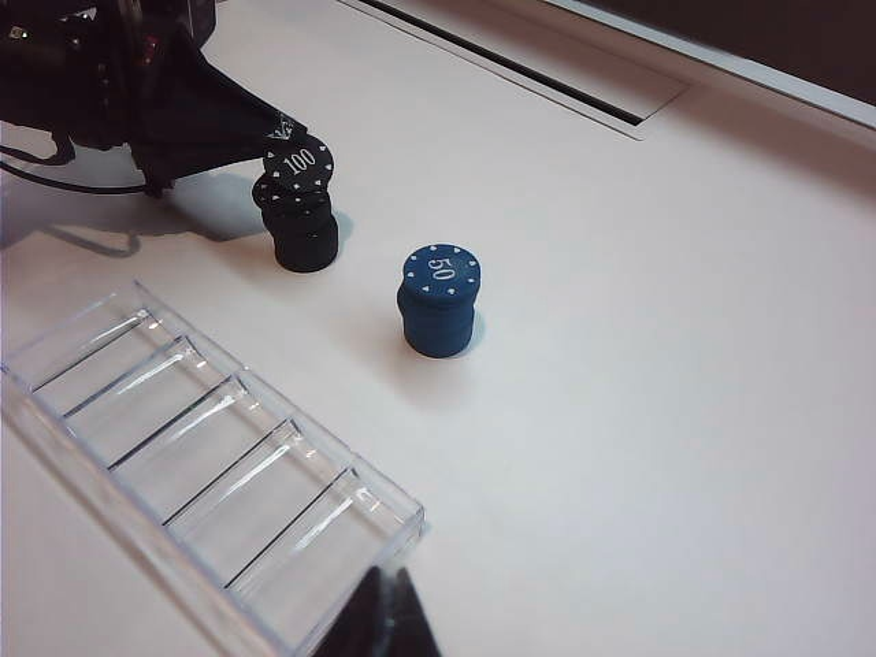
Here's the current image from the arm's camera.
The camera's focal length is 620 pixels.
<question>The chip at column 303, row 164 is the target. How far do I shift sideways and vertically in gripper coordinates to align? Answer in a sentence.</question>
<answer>To line the gripper up with the chip at column 303, row 164 in its own frame, it should move 7.9 centimetres to the left and 2.6 centimetres down.</answer>
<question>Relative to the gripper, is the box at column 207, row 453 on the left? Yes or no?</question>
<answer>Yes.</answer>
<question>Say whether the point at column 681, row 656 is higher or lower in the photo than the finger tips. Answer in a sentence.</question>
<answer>In the photo, the point at column 681, row 656 appears lower than the finger tips.</answer>
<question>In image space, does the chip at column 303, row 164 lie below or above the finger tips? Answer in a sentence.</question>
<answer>In the photo, the chip at column 303, row 164 is above the finger tips.</answer>
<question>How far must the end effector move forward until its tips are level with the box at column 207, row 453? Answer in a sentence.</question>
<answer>The axial distance from the jaws to the box at column 207, row 453 is 16.0 centimetres.</answer>
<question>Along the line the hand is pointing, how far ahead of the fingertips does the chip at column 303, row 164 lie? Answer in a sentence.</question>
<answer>The approach depth from the fingertips to the chip at column 303, row 164 is about 29.0 centimetres.</answer>
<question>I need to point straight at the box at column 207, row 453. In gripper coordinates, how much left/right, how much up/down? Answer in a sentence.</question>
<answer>In the gripper frame, pointing the fingers straight at the box at column 207, row 453 calls for a shift of 10.9 centimetres to the left and 12.7 centimetres down.</answer>
